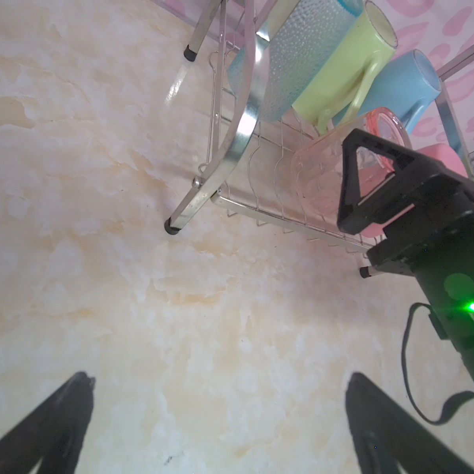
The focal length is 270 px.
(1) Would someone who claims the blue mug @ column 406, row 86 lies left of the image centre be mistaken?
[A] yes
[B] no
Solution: A
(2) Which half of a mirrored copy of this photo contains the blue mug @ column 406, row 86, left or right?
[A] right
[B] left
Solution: B
